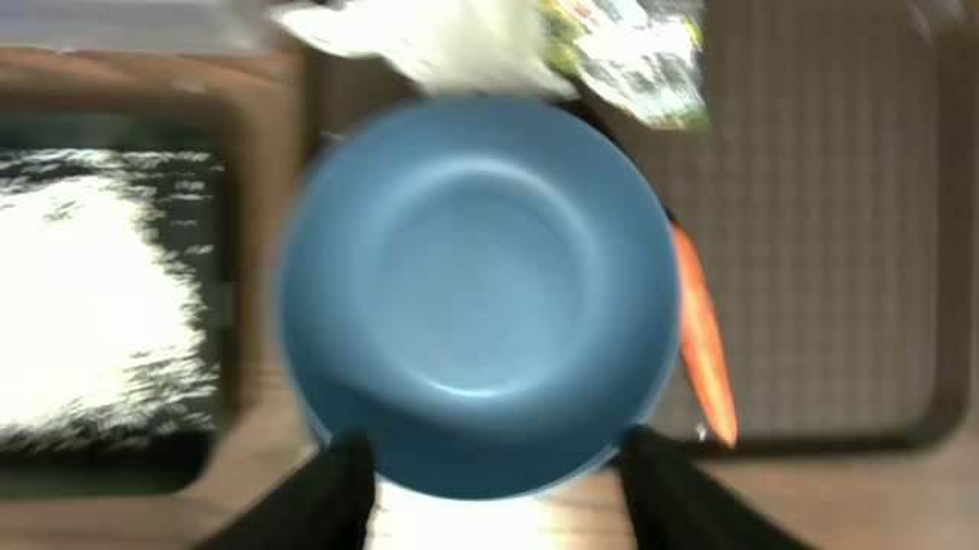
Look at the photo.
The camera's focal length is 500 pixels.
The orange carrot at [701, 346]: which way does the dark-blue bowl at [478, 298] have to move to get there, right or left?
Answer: right
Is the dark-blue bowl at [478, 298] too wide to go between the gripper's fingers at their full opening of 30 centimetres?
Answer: no
